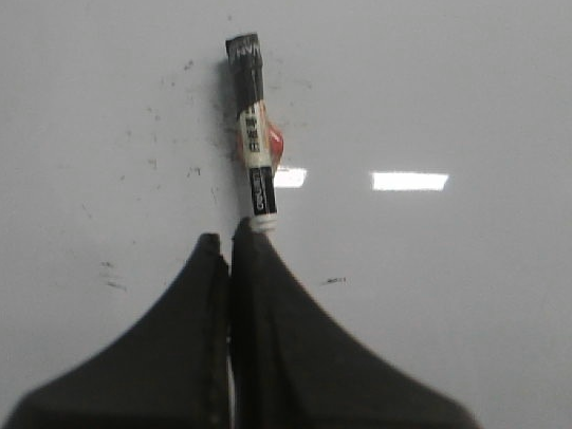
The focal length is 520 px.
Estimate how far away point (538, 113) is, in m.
0.333
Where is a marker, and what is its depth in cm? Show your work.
Location: (242, 49)
Edges: (241, 36), (268, 230)
Size in the image = √((268 − 241)² + (230 − 36)²) = 196 px
Physical size ≈ 11.8 cm
Distance = focal length × physical size / size in the image = 520 × 11.8 / 196 = 31.3 cm
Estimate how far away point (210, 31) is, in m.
0.326
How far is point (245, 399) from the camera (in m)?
0.091
